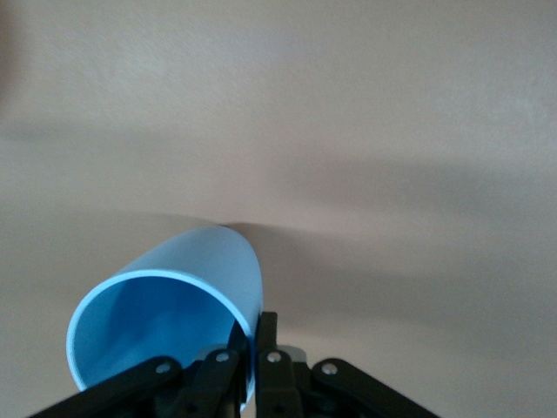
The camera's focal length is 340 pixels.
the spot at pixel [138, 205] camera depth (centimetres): 24.2
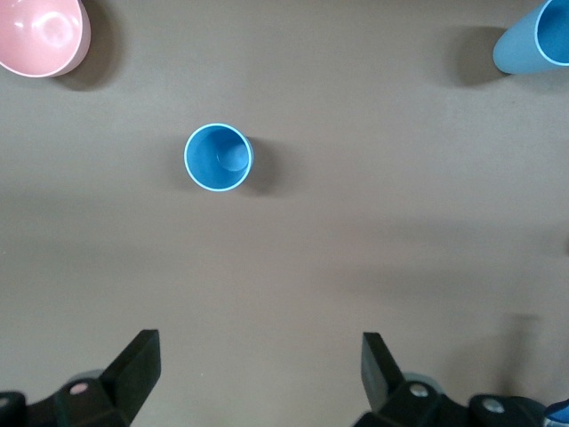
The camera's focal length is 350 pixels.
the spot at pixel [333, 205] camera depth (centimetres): 51.5
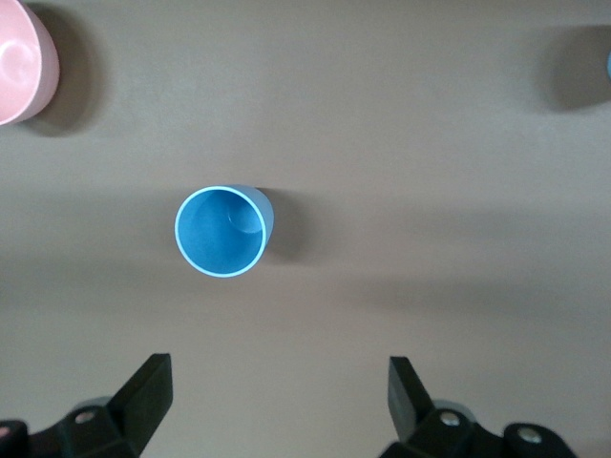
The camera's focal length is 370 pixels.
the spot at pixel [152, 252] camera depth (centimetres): 43.5
